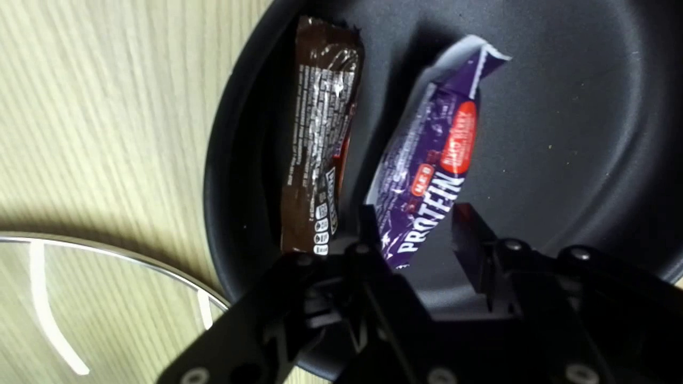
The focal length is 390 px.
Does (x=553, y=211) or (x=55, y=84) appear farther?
(x=553, y=211)

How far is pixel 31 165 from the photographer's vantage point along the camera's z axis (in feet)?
0.66

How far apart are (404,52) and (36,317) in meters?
0.28

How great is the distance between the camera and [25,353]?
26.9cm

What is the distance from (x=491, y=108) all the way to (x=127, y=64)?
18.9 cm

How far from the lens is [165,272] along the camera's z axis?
0.24 metres

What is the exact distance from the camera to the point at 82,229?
224mm

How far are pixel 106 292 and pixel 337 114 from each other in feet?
0.64

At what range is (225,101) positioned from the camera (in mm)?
143

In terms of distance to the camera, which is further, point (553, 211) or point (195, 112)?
point (553, 211)

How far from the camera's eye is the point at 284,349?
0.11 metres

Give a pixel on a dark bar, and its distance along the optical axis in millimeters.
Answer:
[320,139], 179 millimeters

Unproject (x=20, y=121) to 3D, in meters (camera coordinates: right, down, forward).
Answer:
(-0.156, -0.034, 0.189)

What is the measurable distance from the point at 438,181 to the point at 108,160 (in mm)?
169

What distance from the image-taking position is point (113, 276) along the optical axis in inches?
9.73

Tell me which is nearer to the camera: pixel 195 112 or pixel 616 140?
pixel 195 112

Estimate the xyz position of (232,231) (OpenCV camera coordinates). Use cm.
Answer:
(-5.0, 1.8, 17.5)

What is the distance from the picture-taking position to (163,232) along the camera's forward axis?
0.765 feet

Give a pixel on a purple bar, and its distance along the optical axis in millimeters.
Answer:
[426,166], 175 millimeters
